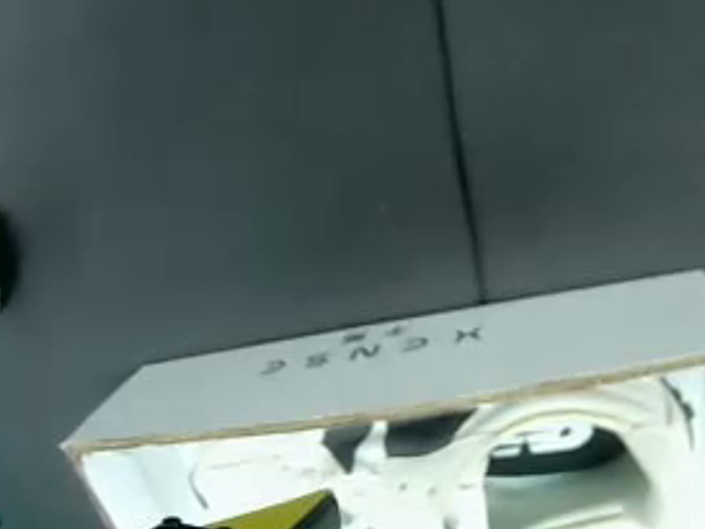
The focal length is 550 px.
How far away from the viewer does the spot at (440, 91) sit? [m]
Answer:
0.274 metres.
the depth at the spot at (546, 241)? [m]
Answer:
0.279 metres.
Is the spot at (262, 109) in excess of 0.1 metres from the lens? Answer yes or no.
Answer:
Yes.
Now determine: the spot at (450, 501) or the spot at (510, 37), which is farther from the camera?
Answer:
The spot at (510, 37).
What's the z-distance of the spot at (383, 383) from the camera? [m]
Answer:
0.244 metres.
